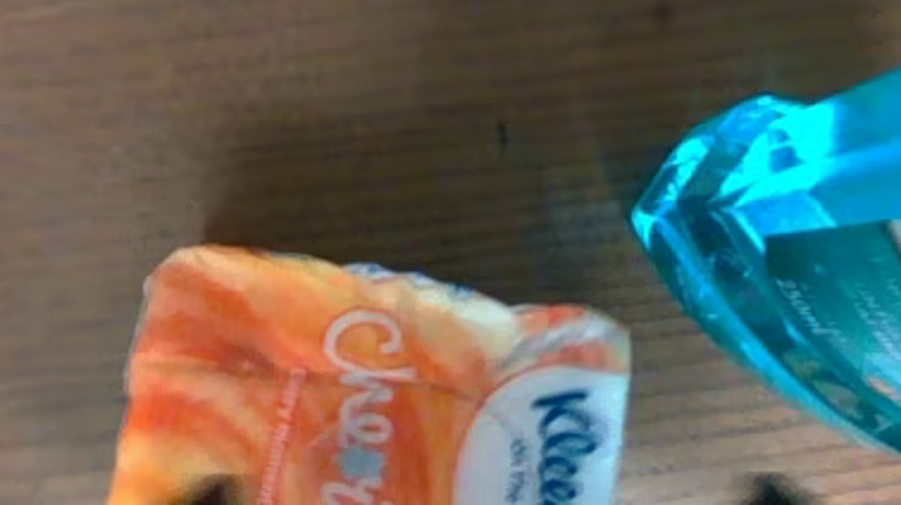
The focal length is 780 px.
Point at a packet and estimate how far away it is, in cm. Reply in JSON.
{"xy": [406, 406], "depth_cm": 10.7}
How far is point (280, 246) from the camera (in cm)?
13.8
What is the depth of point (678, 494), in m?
0.143
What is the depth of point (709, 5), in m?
0.146
